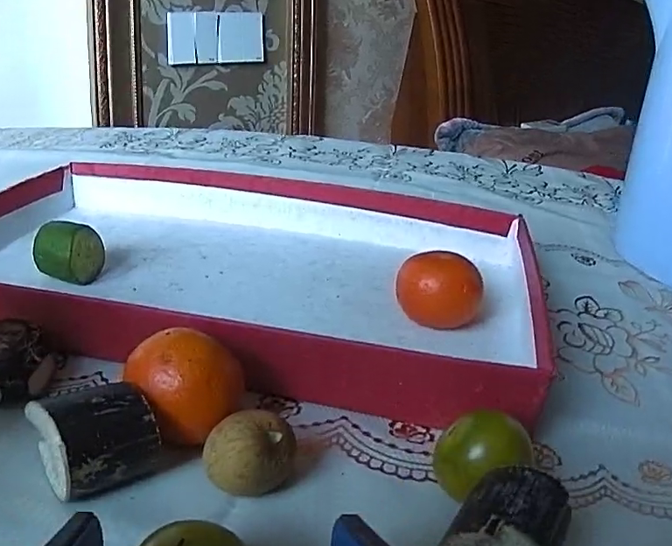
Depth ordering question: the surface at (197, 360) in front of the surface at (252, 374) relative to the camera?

Yes.

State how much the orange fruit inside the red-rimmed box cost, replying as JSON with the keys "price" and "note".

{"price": null, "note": "The photo can't show what the fruit cost."}

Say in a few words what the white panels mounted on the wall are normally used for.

Probably switching lights on and off.

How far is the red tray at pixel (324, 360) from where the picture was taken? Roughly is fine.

24cm.

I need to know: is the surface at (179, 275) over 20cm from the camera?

Yes.

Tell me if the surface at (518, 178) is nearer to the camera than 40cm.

No.

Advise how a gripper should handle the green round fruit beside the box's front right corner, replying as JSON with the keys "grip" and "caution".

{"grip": "Close gently around its sides, centred on the widest part", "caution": "It is round and may roll, and the dark piece in front of it partly blocks access, so approach from above and avoid squeezing hard"}

